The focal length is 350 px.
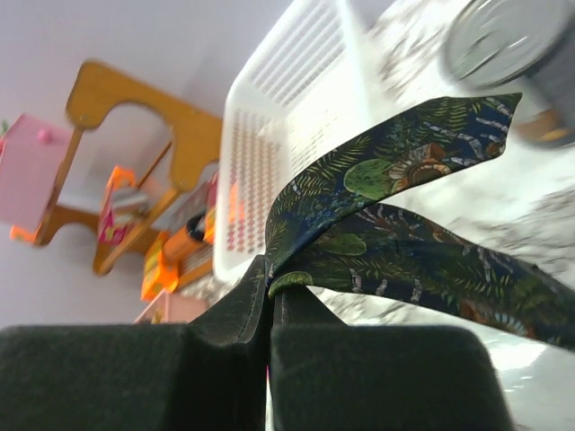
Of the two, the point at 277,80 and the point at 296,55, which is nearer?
the point at 296,55

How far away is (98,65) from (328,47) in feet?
1.037

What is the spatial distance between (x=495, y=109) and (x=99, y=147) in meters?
0.706

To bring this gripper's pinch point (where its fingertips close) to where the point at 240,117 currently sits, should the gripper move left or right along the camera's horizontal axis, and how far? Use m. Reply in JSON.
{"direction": "left", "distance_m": 0.074}

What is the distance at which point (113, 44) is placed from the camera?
513 millimetres

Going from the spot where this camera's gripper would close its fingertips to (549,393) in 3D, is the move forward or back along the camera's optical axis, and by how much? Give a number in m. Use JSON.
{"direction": "forward", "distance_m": 0.081}

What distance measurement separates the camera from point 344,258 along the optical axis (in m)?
0.132

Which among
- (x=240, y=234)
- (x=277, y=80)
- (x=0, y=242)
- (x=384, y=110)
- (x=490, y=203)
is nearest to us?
(x=490, y=203)

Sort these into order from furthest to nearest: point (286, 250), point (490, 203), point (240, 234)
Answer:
point (240, 234), point (490, 203), point (286, 250)

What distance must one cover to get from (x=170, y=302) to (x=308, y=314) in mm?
582

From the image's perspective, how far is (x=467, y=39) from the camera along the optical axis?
226 mm

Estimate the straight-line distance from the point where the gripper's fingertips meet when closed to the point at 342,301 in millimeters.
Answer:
269

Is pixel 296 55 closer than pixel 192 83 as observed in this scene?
Yes

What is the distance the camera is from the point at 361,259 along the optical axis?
5.26 inches

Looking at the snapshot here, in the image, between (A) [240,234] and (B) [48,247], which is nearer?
(A) [240,234]

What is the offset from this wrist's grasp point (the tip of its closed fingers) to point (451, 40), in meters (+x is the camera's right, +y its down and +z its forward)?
(0.115, -0.139, 0.087)

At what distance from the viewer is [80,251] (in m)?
0.860

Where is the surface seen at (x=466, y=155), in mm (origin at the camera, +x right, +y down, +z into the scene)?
(58, -20, 115)

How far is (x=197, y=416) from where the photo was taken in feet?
0.138

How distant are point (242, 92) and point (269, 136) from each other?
8.5 centimetres

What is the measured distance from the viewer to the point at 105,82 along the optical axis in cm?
46.3

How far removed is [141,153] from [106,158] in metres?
0.072

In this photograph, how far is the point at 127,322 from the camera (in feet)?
2.835

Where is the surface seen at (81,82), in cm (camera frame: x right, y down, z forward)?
(-26.6, -17.2, 44.4)

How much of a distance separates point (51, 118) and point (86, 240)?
1.148 ft

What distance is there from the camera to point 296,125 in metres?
0.575

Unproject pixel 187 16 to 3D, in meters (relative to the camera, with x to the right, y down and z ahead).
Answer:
(-0.142, -0.279, 0.485)
